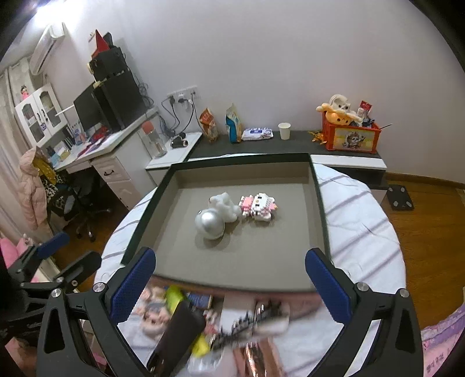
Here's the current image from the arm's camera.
Query: Which one is deeper in the image, the box located at <341, 138> or the silver ball? Answer in a sentence.
Result: That's the box.
Query: I'd like to know the width of the silver ball. In m, please. No need to be exact. Answer in a sentence.
Result: It's about 0.04 metres across.
